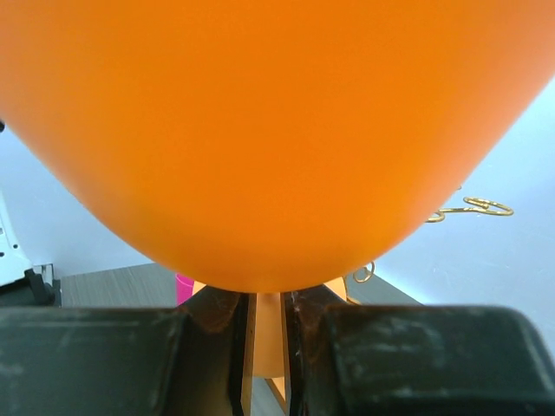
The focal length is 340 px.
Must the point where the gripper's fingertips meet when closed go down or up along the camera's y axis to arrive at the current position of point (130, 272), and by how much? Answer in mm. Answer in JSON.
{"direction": "down", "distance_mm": 121}

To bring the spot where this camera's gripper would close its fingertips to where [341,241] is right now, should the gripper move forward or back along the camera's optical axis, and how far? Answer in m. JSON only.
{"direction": "back", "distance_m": 0.083}

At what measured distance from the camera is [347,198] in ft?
0.186

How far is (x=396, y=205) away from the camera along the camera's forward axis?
6.1cm

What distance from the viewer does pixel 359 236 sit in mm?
66

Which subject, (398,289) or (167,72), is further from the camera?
(398,289)

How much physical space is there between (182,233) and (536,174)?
71.9 centimetres

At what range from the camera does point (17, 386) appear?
0.098 ft

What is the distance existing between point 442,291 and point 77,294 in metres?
0.779

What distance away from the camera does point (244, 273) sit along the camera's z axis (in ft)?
0.246

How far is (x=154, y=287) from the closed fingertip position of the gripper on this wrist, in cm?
64.5

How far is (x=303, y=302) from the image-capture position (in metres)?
0.083

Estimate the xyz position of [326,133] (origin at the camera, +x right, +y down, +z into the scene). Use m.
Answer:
(0.008, -0.011, 0.048)

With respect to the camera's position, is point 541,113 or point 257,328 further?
point 541,113

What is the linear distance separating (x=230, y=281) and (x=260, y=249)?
17 millimetres

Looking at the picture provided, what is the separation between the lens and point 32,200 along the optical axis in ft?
2.321

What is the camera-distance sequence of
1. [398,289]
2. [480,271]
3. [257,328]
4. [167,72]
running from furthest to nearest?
[398,289] > [480,271] > [257,328] > [167,72]

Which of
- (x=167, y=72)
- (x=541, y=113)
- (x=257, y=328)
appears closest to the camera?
(x=167, y=72)

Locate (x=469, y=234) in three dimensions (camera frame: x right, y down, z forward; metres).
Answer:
(0.408, 0.047, 0.702)

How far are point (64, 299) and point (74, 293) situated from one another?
0.075ft

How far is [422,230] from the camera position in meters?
0.794

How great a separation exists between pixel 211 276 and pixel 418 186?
48 millimetres

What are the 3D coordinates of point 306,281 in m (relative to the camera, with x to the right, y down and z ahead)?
(0.008, 0.016, 0.079)

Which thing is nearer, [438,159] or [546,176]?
[438,159]

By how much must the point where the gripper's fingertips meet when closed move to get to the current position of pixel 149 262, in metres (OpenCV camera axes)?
(-0.311, 0.110, 0.713)

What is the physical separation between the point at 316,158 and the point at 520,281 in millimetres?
747

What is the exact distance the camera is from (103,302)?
65.9cm
